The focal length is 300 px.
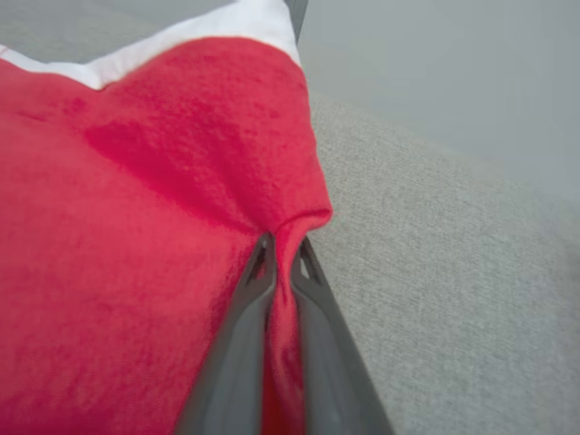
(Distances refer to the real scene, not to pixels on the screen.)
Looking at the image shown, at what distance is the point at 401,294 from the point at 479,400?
0.05 m

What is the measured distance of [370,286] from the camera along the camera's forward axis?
14.3cm

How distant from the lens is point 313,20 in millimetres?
457

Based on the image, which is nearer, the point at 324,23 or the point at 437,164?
the point at 437,164

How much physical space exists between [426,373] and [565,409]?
7.3cm

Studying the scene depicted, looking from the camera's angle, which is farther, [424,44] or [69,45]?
[424,44]

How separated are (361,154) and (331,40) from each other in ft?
1.17

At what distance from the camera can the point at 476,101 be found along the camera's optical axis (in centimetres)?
46.6

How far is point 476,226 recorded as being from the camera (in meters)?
0.19

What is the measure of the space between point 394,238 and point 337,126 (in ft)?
0.32

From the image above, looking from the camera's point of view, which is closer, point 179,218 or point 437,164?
point 179,218

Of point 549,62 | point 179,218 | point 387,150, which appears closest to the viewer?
point 179,218

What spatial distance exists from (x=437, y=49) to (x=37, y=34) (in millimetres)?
473

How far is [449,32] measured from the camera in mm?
412

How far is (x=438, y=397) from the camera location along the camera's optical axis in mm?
123

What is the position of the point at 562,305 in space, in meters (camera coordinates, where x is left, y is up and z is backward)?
(-0.157, -0.051, -0.174)

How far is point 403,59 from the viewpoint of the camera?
457 mm

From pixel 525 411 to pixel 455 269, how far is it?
68 mm

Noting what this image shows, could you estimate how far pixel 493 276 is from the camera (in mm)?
171

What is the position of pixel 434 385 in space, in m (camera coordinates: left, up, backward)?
(-0.060, -0.070, -0.125)

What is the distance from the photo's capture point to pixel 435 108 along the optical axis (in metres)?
0.49

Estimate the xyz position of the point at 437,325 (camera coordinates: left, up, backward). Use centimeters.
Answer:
(-6.9, -5.1, -14.1)

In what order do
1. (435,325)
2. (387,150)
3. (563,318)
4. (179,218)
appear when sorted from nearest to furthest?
(179,218)
(435,325)
(563,318)
(387,150)
